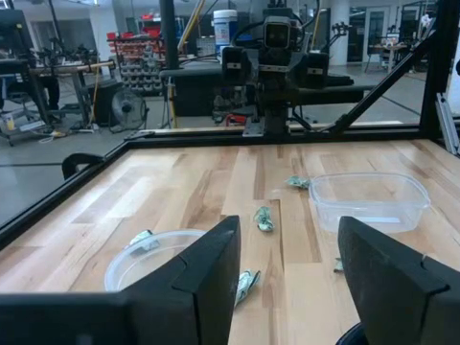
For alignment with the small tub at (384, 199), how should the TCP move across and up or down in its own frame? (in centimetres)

right by 17.2 cm; down by 13.8 cm

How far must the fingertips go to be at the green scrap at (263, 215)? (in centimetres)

about 31.7 cm

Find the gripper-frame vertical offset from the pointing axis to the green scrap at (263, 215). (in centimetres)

down by 14.1 cm

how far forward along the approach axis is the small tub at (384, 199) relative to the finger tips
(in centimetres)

about 32.8 cm

